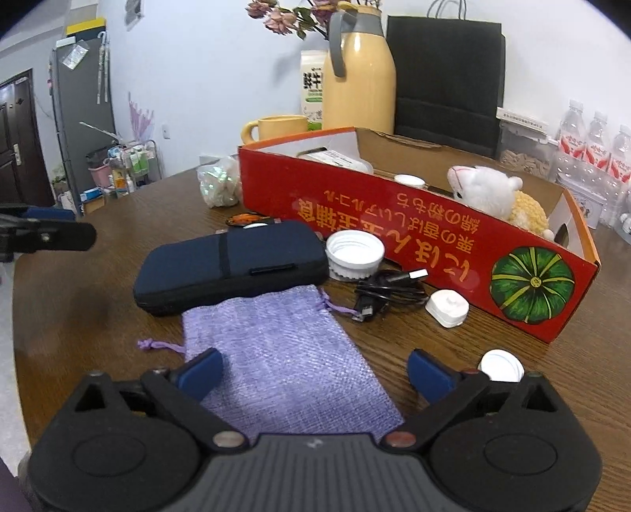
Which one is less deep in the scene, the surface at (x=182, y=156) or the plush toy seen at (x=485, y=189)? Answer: The plush toy seen at (x=485, y=189) is in front.
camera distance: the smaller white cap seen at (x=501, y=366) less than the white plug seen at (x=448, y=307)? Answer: yes
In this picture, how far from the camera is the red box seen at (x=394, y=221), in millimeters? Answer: It's roughly 202 mm from the lens.
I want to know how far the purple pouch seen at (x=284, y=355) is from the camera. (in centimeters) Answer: It's roughly 15.8 cm from the lens.
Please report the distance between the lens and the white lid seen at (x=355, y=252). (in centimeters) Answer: Its depth is about 20.3 cm.
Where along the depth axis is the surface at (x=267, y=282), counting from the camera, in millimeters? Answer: About 191 mm from the camera.
